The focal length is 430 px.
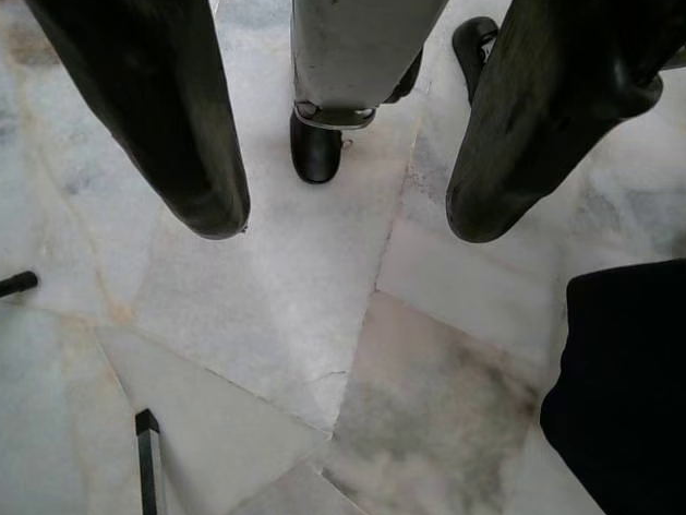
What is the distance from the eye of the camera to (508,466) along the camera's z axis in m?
0.632

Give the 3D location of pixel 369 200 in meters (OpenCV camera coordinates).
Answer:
(0.037, -0.080, 0.607)

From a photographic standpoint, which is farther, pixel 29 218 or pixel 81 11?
pixel 29 218

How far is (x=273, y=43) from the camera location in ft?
1.931

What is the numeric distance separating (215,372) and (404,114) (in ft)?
1.455

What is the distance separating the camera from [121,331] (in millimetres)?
595

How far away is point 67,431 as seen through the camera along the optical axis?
22.87 inches

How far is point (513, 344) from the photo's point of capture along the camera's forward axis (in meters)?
0.627

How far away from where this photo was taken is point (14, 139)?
58.7cm

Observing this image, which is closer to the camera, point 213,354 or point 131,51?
point 131,51

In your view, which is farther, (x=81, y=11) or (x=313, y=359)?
(x=313, y=359)

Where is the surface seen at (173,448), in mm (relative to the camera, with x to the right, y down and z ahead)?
(-230, 261, 587)

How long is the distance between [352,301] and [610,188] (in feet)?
1.353

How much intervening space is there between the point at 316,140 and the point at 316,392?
13.51 inches

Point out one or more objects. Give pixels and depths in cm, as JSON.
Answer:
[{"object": "marble floor", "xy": [297, 300], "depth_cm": 60.4}]

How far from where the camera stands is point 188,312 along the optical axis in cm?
60.0

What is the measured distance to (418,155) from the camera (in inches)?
23.94

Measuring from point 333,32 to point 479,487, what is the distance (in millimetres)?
656
